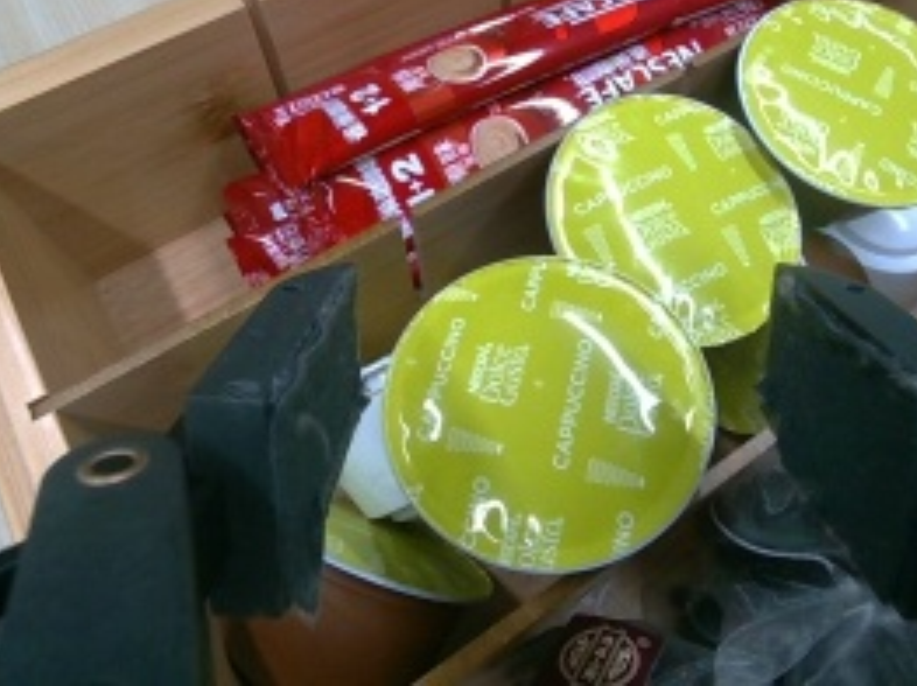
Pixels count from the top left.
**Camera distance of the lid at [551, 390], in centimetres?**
12.0 centimetres

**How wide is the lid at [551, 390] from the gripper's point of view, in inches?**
2.0 inches

